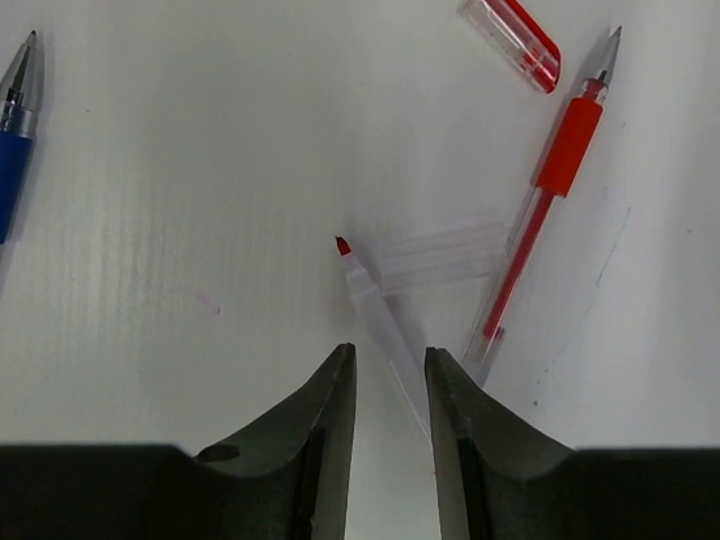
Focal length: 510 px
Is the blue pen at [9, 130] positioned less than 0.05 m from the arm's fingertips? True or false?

false

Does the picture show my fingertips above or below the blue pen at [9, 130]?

below

